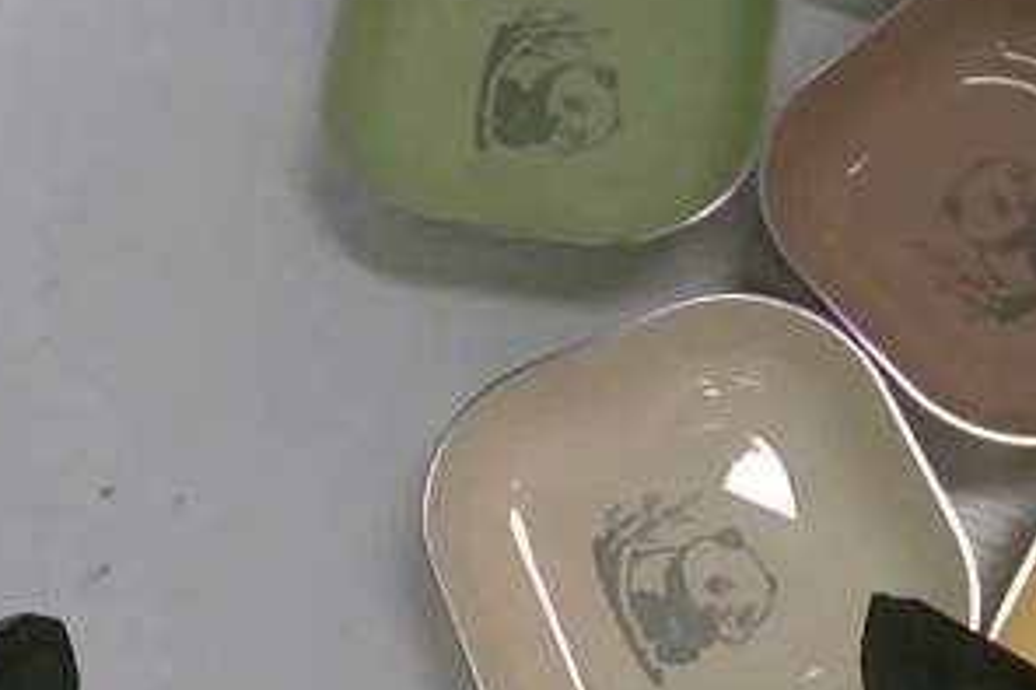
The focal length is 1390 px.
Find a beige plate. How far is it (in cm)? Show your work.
Position in the image: (666, 516)
Edges: (470, 657), (925, 467)
Size in the image = sqrt((925 - 470)**2 + (657 - 467)**2) = 493 px
Actual size ~ 14.6 cm
Depth = focal length * actual size / size in the image = 1390 * 14.6 / 493 = 41.2 cm
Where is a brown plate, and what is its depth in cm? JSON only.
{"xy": [1023, 187], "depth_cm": 44.9}
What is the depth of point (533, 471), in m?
0.439
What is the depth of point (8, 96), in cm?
49.5
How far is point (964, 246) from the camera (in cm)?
44.6
